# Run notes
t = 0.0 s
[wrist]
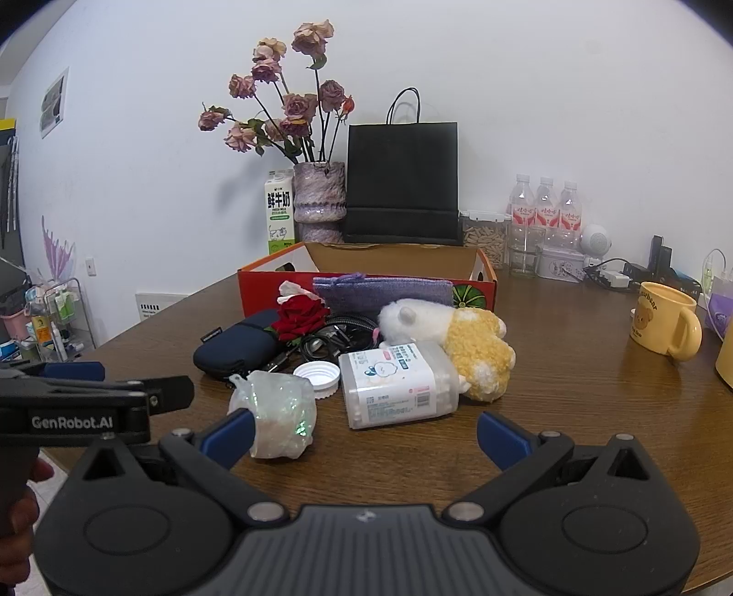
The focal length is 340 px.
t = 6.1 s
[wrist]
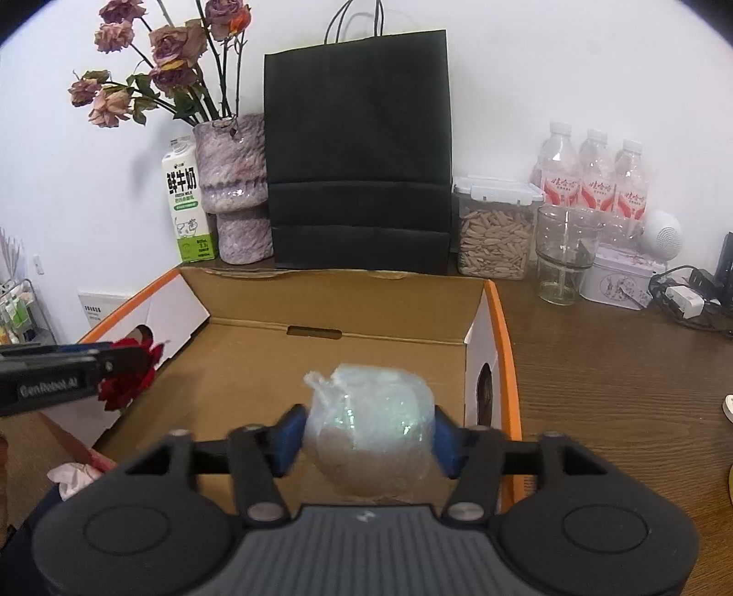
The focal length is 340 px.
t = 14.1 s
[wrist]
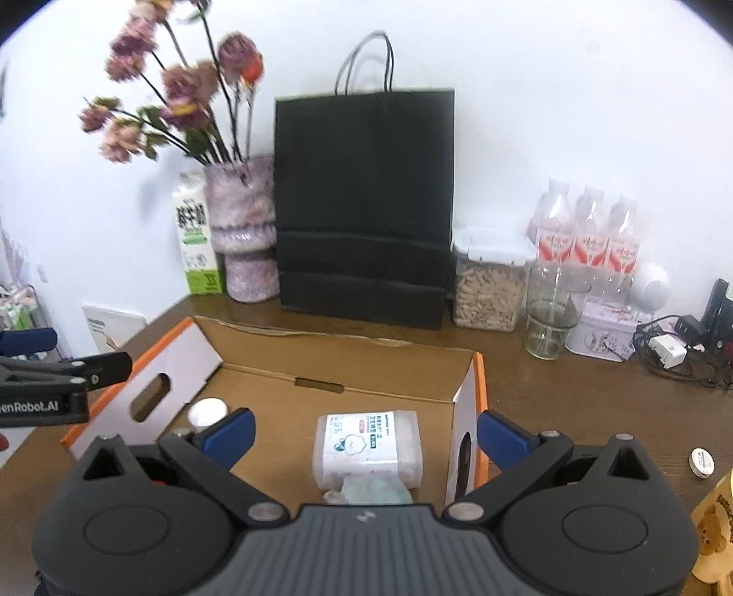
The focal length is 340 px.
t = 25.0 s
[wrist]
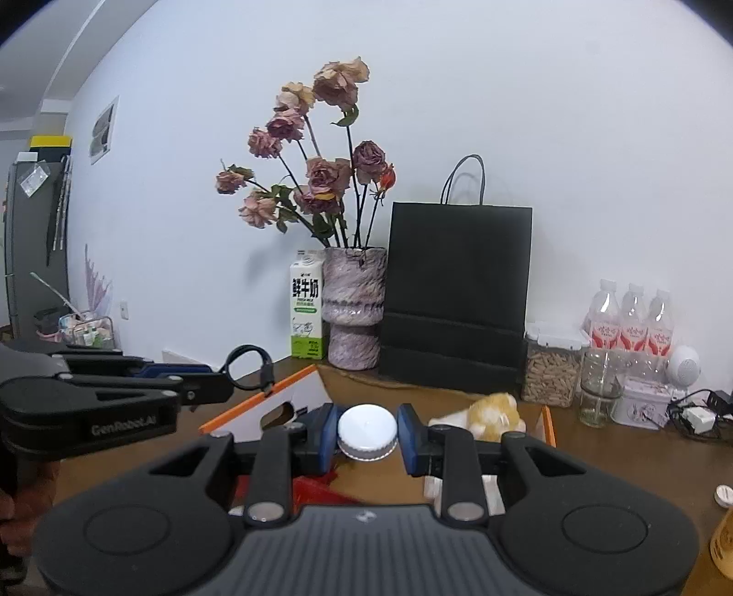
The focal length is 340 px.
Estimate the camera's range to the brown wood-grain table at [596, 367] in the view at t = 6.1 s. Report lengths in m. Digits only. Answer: 0.279
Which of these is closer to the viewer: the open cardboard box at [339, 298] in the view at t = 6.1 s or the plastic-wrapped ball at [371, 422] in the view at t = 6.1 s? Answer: plastic-wrapped ball
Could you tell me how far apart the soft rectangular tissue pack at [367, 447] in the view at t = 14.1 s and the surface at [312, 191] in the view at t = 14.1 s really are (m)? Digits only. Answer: 0.350
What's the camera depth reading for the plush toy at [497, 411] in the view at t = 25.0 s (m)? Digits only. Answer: 0.318
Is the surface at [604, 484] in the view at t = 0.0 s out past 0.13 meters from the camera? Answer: No
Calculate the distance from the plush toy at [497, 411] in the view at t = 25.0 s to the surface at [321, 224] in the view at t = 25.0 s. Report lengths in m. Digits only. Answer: 0.493
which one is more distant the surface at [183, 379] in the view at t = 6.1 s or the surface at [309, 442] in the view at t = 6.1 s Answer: surface at [183, 379] in the view at t = 6.1 s
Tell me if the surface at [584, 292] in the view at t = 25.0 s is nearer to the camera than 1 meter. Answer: Yes
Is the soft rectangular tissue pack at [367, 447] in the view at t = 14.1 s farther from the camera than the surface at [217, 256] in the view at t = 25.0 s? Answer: No
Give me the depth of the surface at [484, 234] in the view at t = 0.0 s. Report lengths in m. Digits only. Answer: 0.702
